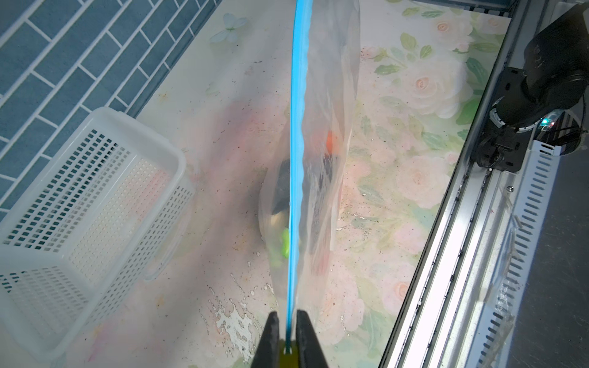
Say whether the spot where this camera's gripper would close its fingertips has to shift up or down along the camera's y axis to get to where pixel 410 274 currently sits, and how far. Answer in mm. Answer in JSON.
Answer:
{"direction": "down", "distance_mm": 62}

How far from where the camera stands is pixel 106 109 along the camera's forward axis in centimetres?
40.0

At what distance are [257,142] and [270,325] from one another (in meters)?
0.41

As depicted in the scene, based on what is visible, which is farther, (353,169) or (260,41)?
(260,41)

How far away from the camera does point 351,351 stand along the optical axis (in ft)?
1.06

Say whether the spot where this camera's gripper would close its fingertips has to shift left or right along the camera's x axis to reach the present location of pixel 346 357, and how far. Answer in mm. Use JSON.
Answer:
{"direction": "right", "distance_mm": 94}

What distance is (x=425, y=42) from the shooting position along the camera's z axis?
45.5 centimetres

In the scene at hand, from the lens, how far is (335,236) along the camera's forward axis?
0.37 meters

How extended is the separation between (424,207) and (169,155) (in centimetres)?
46.1

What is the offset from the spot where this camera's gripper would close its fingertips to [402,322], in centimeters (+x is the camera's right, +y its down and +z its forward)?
(18.2, 12.6, 22.7)

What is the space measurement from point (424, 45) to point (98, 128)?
70.4cm

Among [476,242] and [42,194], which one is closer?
[476,242]

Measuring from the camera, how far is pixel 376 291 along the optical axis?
33.9 cm

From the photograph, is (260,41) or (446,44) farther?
(260,41)

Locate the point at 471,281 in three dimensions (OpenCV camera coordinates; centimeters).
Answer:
(29.0, 11.7, 32.3)

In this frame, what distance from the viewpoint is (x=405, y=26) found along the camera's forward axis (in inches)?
18.69

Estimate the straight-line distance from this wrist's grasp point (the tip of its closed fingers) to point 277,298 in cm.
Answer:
28.8

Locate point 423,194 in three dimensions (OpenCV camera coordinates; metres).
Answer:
(0.247, -0.011, 0.369)

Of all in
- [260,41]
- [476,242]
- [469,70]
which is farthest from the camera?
[260,41]

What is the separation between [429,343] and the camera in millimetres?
313

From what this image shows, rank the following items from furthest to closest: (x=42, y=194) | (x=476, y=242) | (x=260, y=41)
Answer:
(x=260, y=41) > (x=42, y=194) > (x=476, y=242)

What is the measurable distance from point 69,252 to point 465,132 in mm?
828

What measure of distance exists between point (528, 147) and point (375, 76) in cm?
29.4

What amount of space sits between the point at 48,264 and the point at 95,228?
9.7cm

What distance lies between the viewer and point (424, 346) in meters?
0.31

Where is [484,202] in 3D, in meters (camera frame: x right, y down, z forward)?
(0.338, 0.002, 0.351)

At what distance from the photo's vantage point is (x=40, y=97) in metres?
0.39
